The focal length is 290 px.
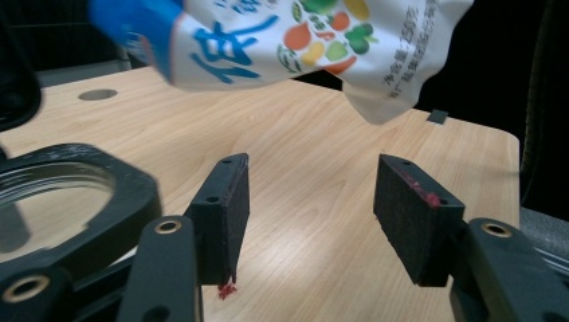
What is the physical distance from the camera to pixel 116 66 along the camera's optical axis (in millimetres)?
1525

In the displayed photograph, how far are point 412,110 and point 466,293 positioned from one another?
0.385 m

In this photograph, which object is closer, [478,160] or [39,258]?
[39,258]

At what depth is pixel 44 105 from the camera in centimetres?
37.9

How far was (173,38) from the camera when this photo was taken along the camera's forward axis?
0.152 m

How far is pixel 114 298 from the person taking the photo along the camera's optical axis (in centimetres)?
6.0

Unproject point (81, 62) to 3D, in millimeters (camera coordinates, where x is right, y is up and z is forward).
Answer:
(-1005, 489, 1425)

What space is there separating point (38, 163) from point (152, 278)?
11.1cm

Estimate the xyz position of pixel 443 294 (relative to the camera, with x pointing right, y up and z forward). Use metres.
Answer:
(0.092, -0.077, 0.167)

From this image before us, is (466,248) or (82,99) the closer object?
(466,248)

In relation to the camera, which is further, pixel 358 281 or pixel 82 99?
pixel 82 99

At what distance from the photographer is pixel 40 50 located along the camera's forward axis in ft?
4.313

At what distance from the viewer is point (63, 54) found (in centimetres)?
137.4

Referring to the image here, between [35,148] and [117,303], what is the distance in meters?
0.316

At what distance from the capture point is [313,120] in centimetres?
37.2

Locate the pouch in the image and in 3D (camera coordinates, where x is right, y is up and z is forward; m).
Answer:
[282, 46], at (-0.001, 0.055, 0.139)

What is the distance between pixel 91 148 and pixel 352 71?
128 millimetres

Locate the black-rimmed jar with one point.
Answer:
(66, 195)

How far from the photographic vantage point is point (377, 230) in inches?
8.28
